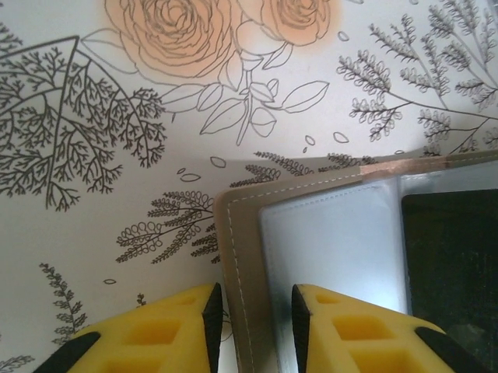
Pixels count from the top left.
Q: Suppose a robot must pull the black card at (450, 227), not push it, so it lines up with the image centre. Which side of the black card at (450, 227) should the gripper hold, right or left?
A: left
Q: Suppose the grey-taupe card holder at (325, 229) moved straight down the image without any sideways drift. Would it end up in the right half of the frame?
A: yes
